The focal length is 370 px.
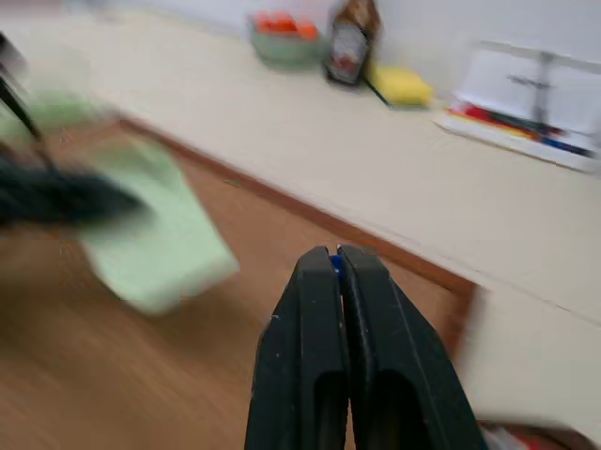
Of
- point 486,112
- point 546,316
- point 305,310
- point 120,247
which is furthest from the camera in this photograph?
point 486,112

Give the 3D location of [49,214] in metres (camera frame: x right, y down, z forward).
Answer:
(-0.106, -0.004, 0.157)

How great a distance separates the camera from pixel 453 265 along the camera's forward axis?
0.291 m

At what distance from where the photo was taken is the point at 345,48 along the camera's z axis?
56.2 cm

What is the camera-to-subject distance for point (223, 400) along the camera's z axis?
7.07 inches

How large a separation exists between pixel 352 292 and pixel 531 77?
0.616 metres

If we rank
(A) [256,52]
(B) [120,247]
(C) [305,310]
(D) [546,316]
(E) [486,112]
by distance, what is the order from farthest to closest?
(A) [256,52] > (E) [486,112] > (D) [546,316] > (B) [120,247] > (C) [305,310]

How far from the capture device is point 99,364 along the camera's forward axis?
0.186 meters

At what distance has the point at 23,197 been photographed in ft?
0.499

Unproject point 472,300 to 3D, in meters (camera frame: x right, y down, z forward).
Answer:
(0.120, 0.052, 0.248)

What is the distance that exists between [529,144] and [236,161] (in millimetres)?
390

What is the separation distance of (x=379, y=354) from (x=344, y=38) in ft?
1.923

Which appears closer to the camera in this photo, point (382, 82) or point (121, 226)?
point (121, 226)

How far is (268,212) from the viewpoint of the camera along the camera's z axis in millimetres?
300

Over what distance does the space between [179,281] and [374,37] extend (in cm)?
52.1

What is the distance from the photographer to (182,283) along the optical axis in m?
0.162

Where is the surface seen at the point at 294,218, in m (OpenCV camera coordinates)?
(-0.001, -0.004, 0.297)

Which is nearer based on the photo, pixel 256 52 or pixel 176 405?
pixel 176 405

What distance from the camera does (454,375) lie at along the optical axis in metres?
0.060

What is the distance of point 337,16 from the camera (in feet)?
1.812

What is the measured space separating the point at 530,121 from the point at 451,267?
391mm

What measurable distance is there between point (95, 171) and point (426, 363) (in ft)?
0.542

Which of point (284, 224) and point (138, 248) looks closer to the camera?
point (138, 248)
